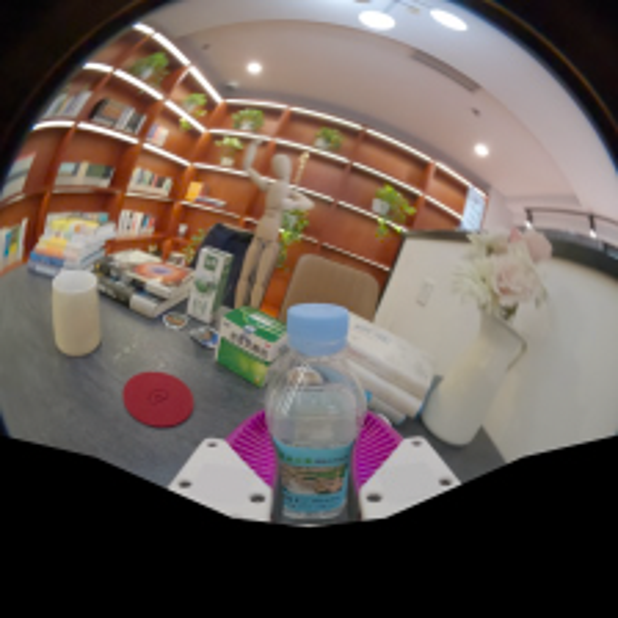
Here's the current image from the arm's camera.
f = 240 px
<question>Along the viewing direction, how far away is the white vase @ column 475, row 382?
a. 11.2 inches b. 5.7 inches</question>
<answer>a.</answer>
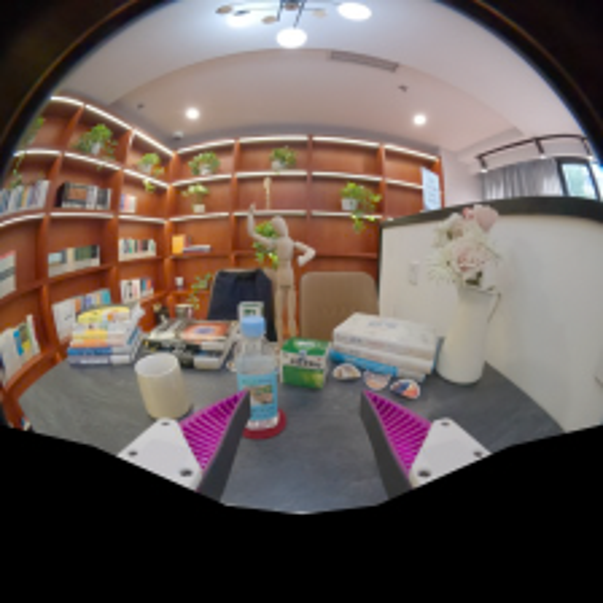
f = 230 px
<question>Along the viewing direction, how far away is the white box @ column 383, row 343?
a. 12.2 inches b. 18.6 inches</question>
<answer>b.</answer>
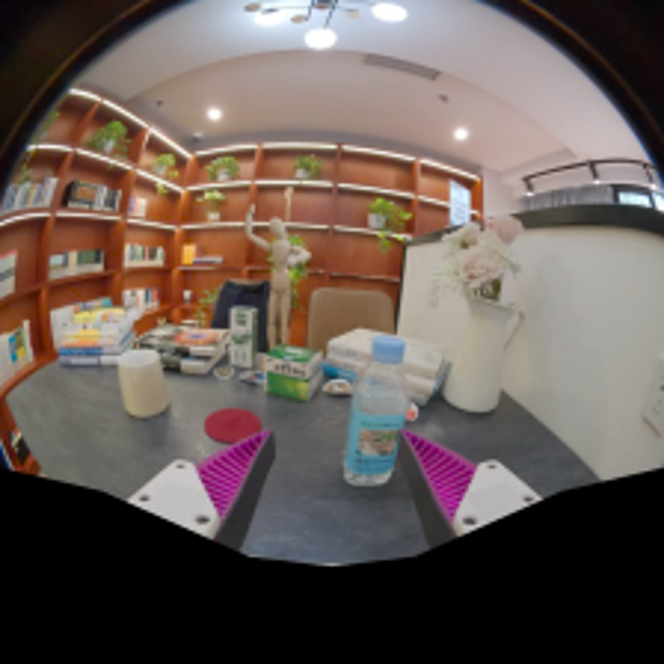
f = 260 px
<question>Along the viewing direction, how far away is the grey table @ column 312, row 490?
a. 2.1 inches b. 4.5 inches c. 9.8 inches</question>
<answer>c.</answer>
